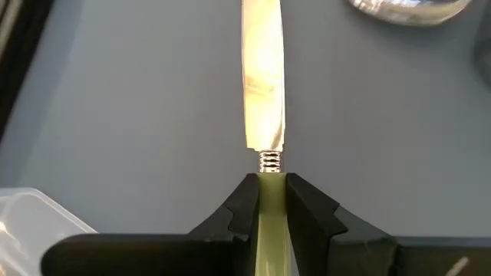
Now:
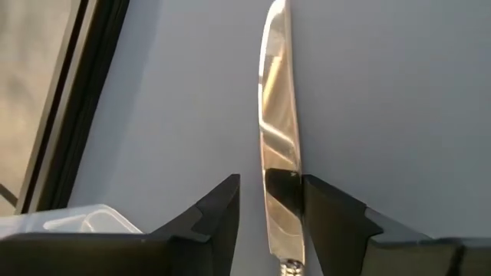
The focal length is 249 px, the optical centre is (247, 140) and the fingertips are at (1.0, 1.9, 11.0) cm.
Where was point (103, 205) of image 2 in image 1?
[29, 188]
